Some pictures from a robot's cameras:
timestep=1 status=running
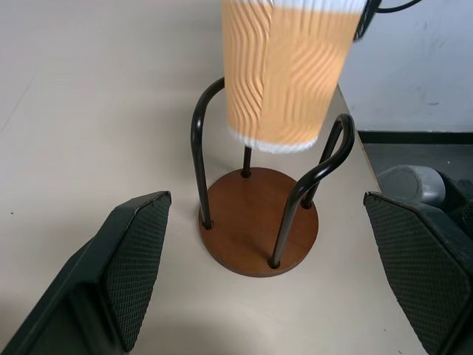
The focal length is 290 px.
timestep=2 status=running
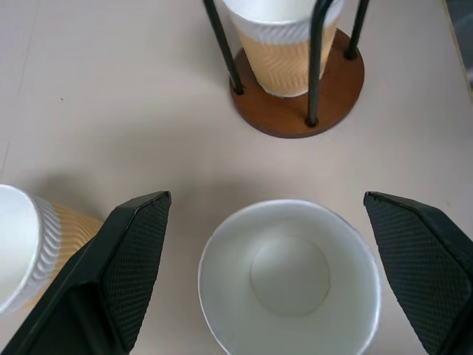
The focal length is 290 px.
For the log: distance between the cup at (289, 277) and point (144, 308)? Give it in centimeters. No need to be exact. 14 cm
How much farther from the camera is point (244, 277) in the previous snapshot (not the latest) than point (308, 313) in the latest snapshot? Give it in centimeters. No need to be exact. 5 cm
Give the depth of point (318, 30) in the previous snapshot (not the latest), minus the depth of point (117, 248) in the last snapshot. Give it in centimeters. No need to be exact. 5 cm
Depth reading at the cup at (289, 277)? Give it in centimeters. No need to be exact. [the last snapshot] 20 cm
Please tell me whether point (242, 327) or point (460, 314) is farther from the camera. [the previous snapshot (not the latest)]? Point (242, 327)
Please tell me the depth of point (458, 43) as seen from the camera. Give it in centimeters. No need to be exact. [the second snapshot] 23 cm
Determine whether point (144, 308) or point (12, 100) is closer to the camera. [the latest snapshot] Point (144, 308)
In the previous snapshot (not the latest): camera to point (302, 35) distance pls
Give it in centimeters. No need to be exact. 12 cm
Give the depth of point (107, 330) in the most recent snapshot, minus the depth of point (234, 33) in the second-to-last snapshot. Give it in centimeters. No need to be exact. -7 cm
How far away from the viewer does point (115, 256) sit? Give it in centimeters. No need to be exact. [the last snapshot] 6 cm
